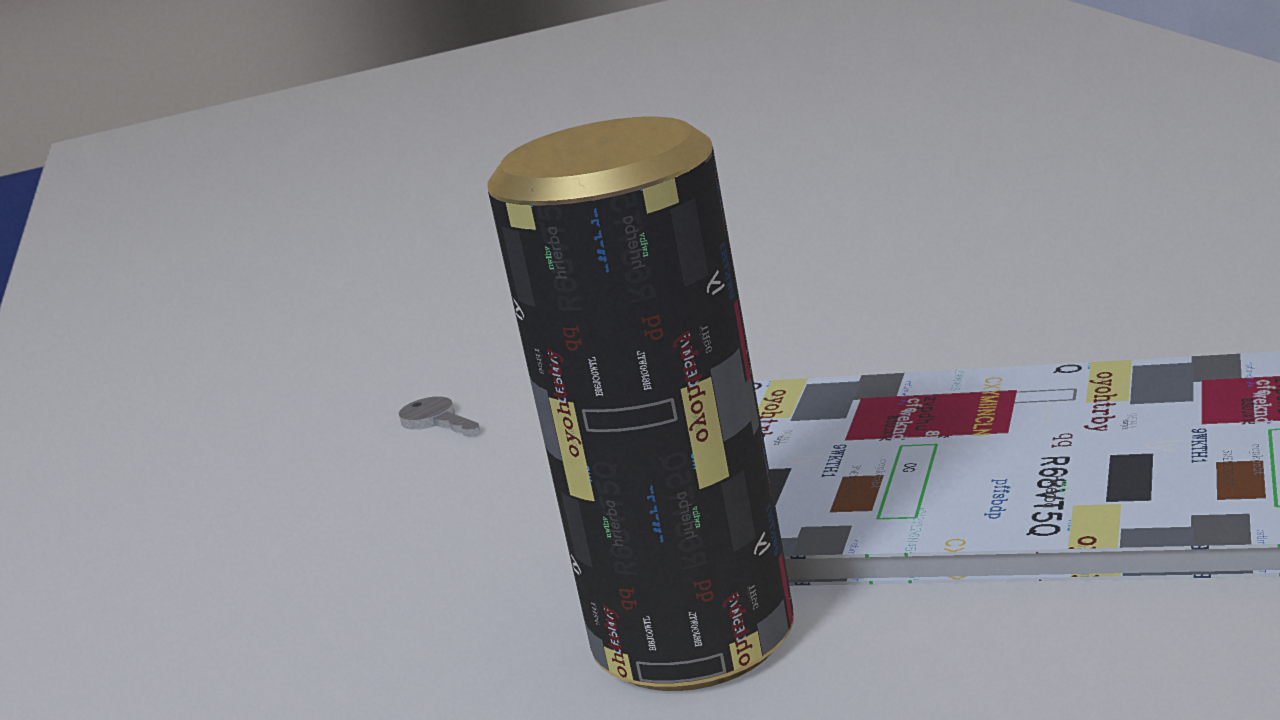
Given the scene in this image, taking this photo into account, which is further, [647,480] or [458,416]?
[458,416]

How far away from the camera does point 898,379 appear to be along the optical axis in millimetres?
568

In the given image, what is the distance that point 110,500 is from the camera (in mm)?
618

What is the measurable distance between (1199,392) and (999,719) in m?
0.158

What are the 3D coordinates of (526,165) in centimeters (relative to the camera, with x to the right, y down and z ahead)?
(-2.6, -4.4, 40.6)

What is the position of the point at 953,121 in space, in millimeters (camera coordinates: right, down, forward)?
(152, -115, 861)

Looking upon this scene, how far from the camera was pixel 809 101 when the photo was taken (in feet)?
3.105

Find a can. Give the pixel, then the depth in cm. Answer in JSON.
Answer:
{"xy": [646, 397], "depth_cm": 40.6}

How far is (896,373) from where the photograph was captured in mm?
572

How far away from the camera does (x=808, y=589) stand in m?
0.474

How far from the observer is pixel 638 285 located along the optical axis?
396 millimetres

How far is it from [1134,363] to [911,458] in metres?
0.084

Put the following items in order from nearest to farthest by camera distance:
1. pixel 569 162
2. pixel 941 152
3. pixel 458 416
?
pixel 569 162, pixel 458 416, pixel 941 152

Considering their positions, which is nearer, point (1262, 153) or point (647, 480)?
point (647, 480)

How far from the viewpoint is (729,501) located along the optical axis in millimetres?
422

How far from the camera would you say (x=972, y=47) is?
99.0 cm

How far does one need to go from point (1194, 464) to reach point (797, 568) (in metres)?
0.111

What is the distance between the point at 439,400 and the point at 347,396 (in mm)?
49
